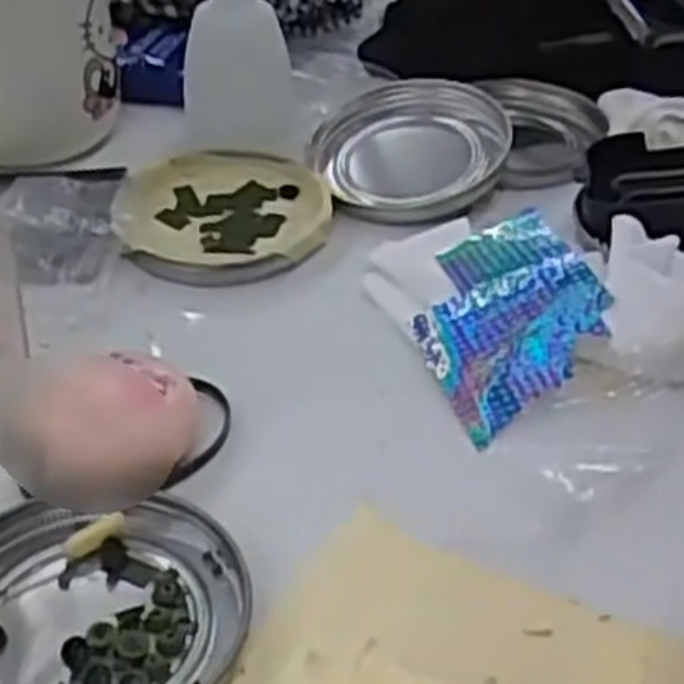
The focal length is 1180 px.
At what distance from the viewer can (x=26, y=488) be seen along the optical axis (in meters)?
0.329

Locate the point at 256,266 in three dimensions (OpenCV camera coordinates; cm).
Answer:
(-3.0, -2.7, 41.4)

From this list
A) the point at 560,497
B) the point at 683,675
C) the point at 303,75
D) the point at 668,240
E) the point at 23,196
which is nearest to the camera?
the point at 683,675

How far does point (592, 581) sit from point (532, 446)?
0.154 feet

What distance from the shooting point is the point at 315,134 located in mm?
477

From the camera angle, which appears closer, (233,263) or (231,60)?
(233,263)

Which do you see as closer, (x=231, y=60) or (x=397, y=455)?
(x=397, y=455)

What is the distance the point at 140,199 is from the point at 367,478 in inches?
6.43

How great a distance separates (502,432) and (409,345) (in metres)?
0.049

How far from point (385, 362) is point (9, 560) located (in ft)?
0.437

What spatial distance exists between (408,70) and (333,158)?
0.174 feet

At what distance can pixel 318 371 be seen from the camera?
0.377m

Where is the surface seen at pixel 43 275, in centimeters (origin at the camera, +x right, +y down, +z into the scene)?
(-10.5, -2.3, 40.6)

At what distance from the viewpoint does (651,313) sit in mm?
368

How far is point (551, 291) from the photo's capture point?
374mm

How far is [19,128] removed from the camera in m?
0.478

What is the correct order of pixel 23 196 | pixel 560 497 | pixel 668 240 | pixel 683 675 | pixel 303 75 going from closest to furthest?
1. pixel 683 675
2. pixel 560 497
3. pixel 668 240
4. pixel 23 196
5. pixel 303 75

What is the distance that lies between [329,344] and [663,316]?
10.5 centimetres

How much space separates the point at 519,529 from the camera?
0.321 meters

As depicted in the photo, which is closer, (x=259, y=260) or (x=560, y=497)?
(x=560, y=497)

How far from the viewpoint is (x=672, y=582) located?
0.306 meters

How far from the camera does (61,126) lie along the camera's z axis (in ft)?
1.564

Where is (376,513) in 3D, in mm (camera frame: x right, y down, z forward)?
(9, 47, 330)
